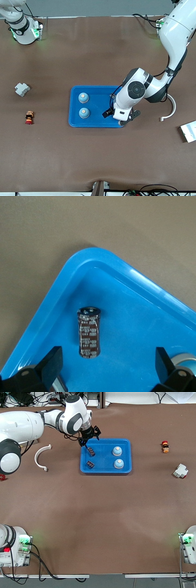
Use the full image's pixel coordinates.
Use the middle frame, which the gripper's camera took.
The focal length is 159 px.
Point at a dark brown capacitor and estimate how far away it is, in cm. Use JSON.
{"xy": [88, 333], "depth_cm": 19.4}
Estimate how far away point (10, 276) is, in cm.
18.9
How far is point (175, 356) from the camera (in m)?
0.258
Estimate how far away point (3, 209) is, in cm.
17.0
